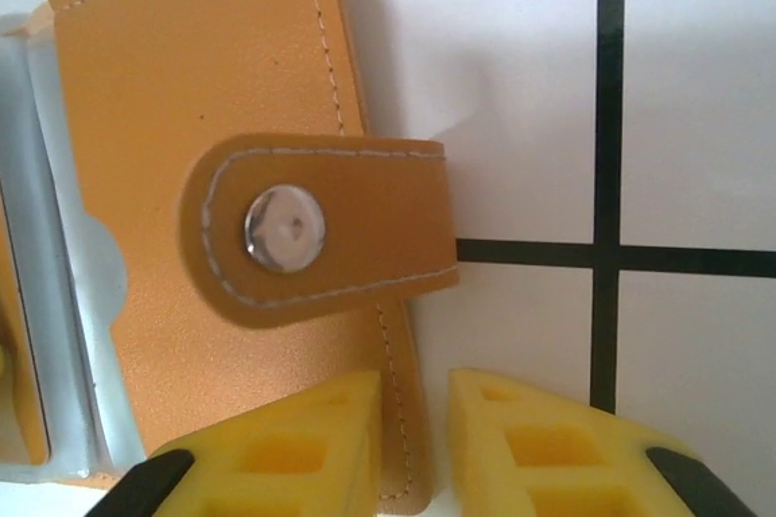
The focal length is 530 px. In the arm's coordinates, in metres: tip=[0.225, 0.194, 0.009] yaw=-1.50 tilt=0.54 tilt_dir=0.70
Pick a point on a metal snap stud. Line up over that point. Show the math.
Metal snap stud: pixel (286, 224)
Spot straight below the gripper: (418, 395)
Offset right in the image ≈ -0.004 m
Offset up in the image ≈ 0.032 m
Image right, in the arm's axes = (cos(yaw), sin(yaw)) = (cos(-1.50), sin(-1.50)) = (0.071, -0.997)
Image up, in the arm's axes = (-sin(yaw), cos(yaw)) = (0.997, 0.071)
Move = offset right * image right + offset up * image up = -0.004 * (0.071, -0.997) + 0.032 * (0.997, 0.071) = (0.032, 0.006) m
New position = tip + move = (0.225, 0.194) + (0.032, 0.006) = (0.257, 0.200) m
Distance to move = sqrt(0.032^2 + 0.006^2) = 0.033 m
Lined up before the move (within 0.02 m)? 0.033 >= 0.02, so no
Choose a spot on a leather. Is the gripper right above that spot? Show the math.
Leather: pixel (381, 190)
Spot straight below the gripper: (418, 395)
Offset right in the image ≈ 0.003 m
Offset up in the image ≈ 0.036 m
Image right, in the arm's axes = (cos(yaw), sin(yaw)) = (cos(-1.50), sin(-1.50)) = (0.071, -0.997)
Image up, in the arm's axes = (-sin(yaw), cos(yaw)) = (0.997, 0.071)
Move = offset right * image right + offset up * image up = 0.003 * (0.071, -0.997) + 0.036 * (0.997, 0.071) = (0.036, 0.000) m
New position = tip + move = (0.225, 0.194) + (0.036, 0.000) = (0.261, 0.194) m
Distance to move = sqrt(0.036^2 + 0.000^2) = 0.036 m
Lined up (within 0.02 m)? 0.036 >= 0.02, so no
